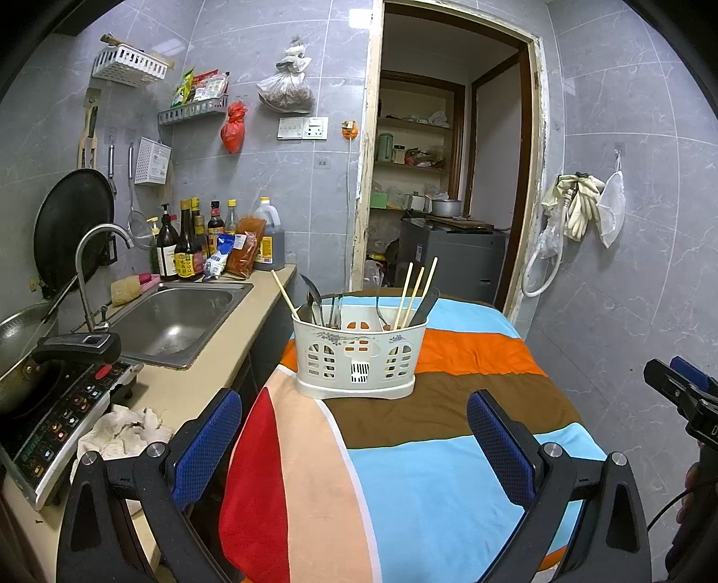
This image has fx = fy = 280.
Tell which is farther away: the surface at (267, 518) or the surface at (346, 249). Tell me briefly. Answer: The surface at (346, 249), by depth.
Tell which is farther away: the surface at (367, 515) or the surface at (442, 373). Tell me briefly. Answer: The surface at (442, 373), by depth.
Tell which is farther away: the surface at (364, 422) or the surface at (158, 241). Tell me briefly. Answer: The surface at (158, 241), by depth.
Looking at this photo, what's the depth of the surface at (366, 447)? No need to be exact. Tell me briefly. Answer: Around 314 millimeters.
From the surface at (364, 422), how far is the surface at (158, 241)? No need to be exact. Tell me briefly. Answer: About 840 millimeters, straight-line.
